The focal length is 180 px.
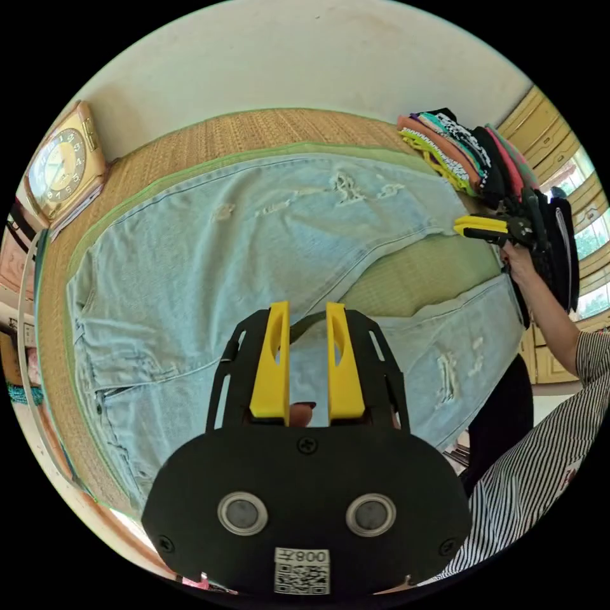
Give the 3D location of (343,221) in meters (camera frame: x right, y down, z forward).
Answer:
(0.053, -0.133, 0.246)

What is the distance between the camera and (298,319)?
8.03 inches

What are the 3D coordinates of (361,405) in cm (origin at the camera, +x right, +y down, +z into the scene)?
(2.1, 3.7, 6.2)

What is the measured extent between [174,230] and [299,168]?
227mm

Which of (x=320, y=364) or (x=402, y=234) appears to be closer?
(x=320, y=364)

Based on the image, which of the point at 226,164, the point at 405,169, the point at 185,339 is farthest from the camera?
the point at 405,169

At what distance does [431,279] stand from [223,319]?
326 millimetres

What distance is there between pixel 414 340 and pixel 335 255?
16.3 cm

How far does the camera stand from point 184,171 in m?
0.23

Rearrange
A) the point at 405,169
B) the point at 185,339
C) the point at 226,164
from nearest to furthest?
the point at 185,339 < the point at 226,164 < the point at 405,169

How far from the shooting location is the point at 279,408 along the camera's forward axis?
6.2 centimetres

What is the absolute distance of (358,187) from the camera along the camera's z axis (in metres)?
0.27

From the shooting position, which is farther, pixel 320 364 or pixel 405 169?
pixel 405 169

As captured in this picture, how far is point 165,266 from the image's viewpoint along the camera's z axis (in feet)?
0.63

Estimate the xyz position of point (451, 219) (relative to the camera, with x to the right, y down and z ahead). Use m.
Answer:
(0.340, -0.214, 0.307)

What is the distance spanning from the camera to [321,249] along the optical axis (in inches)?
9.15

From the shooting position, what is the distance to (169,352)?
0.570ft

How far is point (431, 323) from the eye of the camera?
232 millimetres

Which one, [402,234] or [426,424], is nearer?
[426,424]

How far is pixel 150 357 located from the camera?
16.4 centimetres

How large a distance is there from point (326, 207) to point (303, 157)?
0.13 meters

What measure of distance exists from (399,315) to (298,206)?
21.8 centimetres

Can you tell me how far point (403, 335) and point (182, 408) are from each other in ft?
0.99
